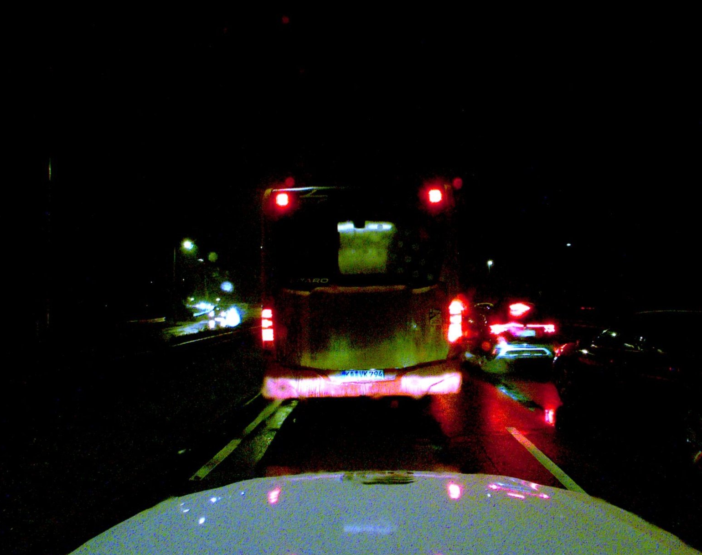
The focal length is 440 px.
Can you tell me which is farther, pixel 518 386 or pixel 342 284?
pixel 518 386

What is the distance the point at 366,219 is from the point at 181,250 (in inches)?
2204

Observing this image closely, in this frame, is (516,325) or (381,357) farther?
(516,325)

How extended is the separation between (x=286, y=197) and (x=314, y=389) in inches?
94.9

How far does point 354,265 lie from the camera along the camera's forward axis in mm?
5500

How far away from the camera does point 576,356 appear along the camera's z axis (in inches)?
231

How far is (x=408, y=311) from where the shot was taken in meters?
5.48

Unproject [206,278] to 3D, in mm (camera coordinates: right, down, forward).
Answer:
(-19787, 248, 61926)

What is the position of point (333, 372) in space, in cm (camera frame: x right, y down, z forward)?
(-21, 117, 548)

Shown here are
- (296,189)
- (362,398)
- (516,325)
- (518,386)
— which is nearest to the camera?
(362,398)

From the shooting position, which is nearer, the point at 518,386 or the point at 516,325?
the point at 518,386

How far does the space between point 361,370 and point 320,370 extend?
51 cm

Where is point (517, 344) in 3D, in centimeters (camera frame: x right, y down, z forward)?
(376, 149, 977)

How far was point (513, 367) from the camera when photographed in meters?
9.69

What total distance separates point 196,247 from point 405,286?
214 feet

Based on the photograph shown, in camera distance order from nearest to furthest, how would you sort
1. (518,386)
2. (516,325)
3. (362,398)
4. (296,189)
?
(362,398) → (296,189) → (518,386) → (516,325)

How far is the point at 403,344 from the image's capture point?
542 cm

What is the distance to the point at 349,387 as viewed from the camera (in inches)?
213

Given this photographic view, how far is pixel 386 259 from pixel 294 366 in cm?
173

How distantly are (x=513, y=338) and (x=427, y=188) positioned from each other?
5530 mm

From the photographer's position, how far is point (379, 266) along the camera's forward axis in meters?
5.51

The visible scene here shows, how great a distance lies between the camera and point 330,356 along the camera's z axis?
5.46 meters

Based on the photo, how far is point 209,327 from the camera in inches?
496
